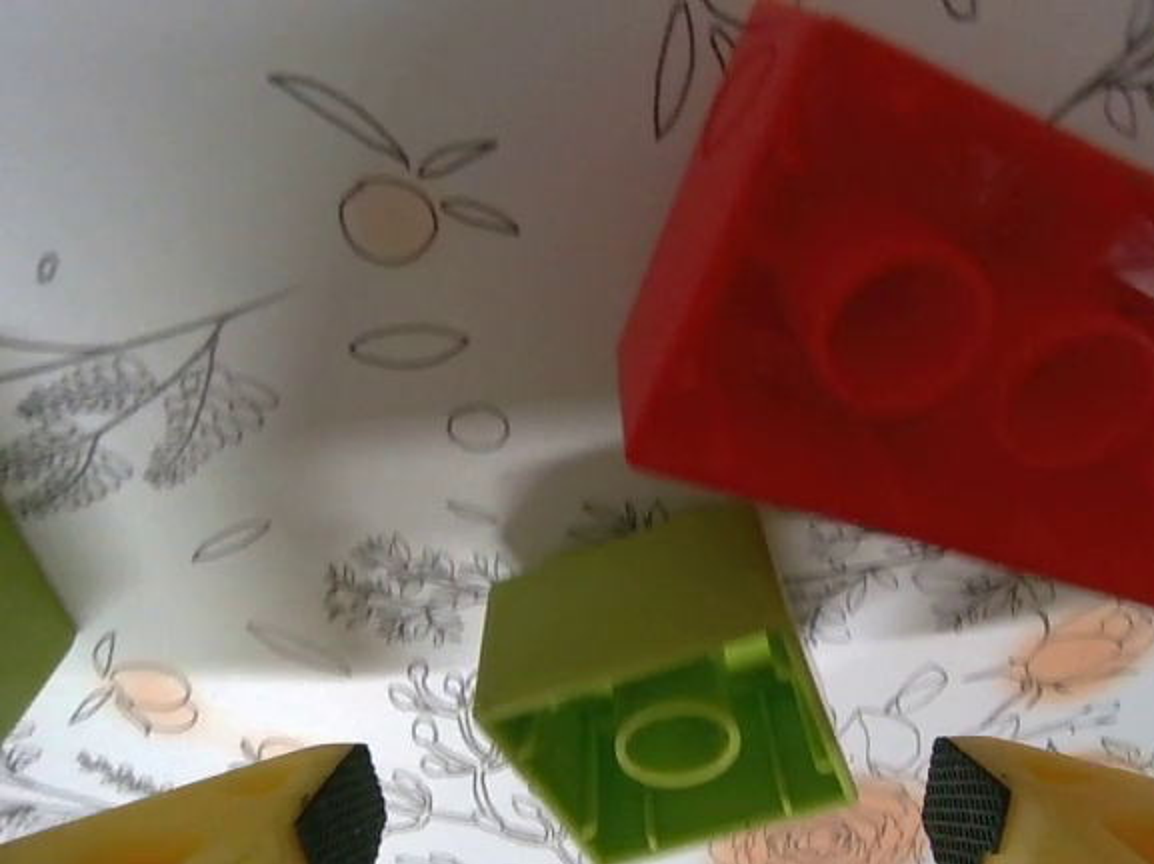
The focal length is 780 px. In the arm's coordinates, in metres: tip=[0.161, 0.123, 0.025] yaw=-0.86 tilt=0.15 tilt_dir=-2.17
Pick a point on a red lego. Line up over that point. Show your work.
Red lego: pixel (963, 343)
Where the gripper would land: (655, 776)
Offset right in the picture ≈ 0.022 m
Offset up in the picture ≈ 0.058 m
Picture right, in the arm's axes = (cos(yaw), sin(yaw)) = (cos(-0.86), sin(-0.86)) = (0.652, -0.758)
Picture up, in the arm's axes = (-sin(yaw), cos(yaw)) = (0.758, 0.652)
Move = offset right × picture right + offset up × picture up = 0.022 × (0.652, -0.758) + 0.058 × (0.758, 0.652) = (0.058, 0.021) m
Target = tip + move = (0.161, 0.123) + (0.058, 0.021) = (0.219, 0.144) m
Length of the move = √(0.058² + 0.021²) = 0.062 m
Already lined up (within 0.02 m)? 0.062 ≥ 0.02, so no
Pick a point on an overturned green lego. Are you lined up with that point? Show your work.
Overturned green lego: pixel (661, 711)
Where the gripper would land: (655, 776)
Offset right in the picture ≈ 0.000 m
Offset up in the picture ≈ 0.017 m
Picture right, in the arm's axes = (cos(yaw), sin(yaw)) = (cos(-0.86), sin(-0.86)) = (0.652, -0.758)
Picture up, in the arm's axes = (-sin(yaw), cos(yaw)) = (0.758, 0.652)
Move = offset right × picture right + offset up × picture up = 0.000 × (0.652, -0.758) + 0.017 × (0.758, 0.652) = (0.013, 0.011) m
Target = tip + move = (0.161, 0.123) + (0.013, 0.011) = (0.174, 0.134) m
Length of the move = √(0.013² + 0.011²) = 0.017 m
Lined up (within 0.02 m)? 0.017 < 0.02, so yes
